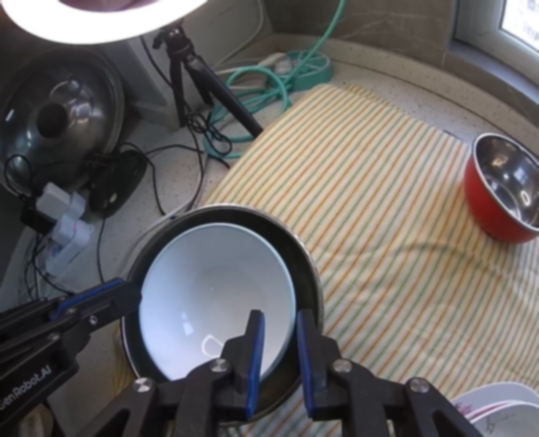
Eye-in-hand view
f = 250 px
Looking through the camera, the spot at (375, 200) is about 220 mm away.
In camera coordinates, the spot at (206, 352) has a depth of 150 mm.
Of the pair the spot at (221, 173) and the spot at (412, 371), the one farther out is the spot at (221, 173).
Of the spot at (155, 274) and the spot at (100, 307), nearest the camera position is the spot at (100, 307).
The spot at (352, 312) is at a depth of 182 mm.
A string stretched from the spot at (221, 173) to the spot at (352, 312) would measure 236 mm.
